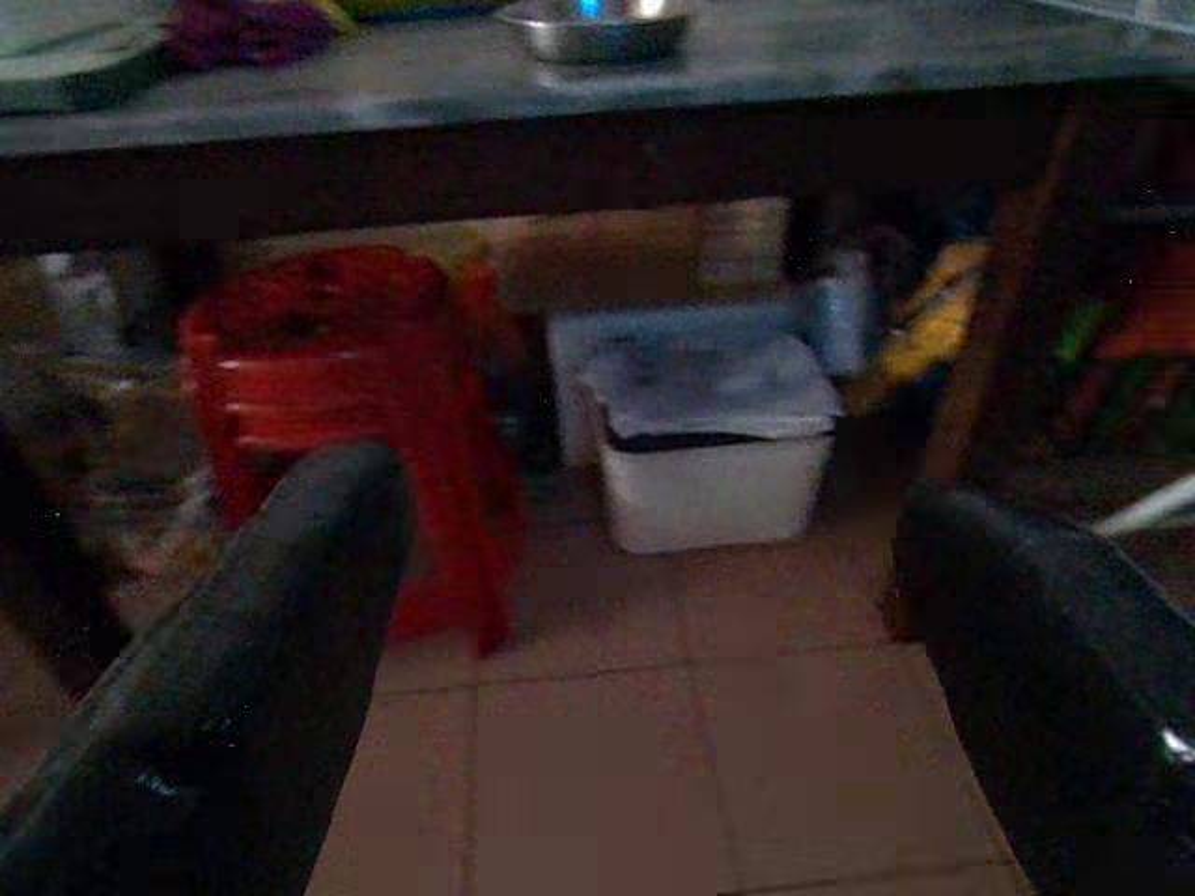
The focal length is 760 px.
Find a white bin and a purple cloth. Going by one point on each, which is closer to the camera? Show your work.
White bin: at (699, 493), depth ≈ 106.2 cm
Purple cloth: at (213, 32), depth ≈ 59.3 cm
Depths: 59.3 < 106.2
Closer to the camera: purple cloth
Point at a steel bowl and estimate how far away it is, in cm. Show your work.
Position in the image: (574, 32)
Edge pixels: (516, 31), (686, 31)
Span in the image = 686 − 516 = 170 px
Physical span ≈ 12.3 cm
Depth = focal length × physical span / span in the image = 760 × 12.3 / 170 = 55.0 cm
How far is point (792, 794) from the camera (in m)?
0.860
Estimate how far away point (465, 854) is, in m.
0.825
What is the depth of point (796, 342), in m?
1.074
